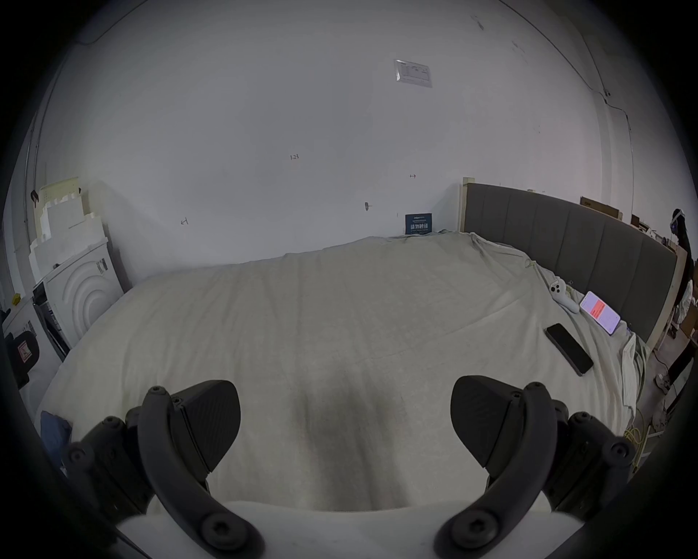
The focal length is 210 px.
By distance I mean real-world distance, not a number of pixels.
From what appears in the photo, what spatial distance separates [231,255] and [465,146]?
147.7 centimetres

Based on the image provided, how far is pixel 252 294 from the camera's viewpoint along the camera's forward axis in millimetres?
618

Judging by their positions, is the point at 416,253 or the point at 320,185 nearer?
the point at 416,253

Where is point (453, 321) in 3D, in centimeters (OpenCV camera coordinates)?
(24.0, 9.5, 43.5)

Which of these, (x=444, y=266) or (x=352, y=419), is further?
(x=444, y=266)

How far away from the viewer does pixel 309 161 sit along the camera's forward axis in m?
0.86

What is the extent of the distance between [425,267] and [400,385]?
469 mm

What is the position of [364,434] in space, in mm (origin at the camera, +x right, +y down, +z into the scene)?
(22, 221, 244)

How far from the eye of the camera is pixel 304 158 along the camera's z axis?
85.3cm

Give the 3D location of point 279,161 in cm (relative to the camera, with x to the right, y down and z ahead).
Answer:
(-32.5, -55.7, 83.3)

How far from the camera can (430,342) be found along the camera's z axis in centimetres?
39.1

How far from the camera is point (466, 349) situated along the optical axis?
1.177 feet

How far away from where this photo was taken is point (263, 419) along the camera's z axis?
0.858 ft

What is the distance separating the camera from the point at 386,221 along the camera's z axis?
1074 millimetres

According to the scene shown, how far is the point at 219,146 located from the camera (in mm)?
723

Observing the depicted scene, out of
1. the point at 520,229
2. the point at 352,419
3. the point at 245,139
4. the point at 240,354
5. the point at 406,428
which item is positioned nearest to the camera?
the point at 406,428

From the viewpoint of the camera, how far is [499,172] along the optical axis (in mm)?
1062

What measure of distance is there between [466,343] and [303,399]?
1.090 feet

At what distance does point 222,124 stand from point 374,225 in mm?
947

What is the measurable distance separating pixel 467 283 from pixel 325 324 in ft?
1.43

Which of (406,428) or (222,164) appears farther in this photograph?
(222,164)

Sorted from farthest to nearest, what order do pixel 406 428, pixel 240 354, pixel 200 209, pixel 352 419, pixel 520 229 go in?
pixel 200 209, pixel 520 229, pixel 240 354, pixel 352 419, pixel 406 428

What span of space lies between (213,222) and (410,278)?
955 mm
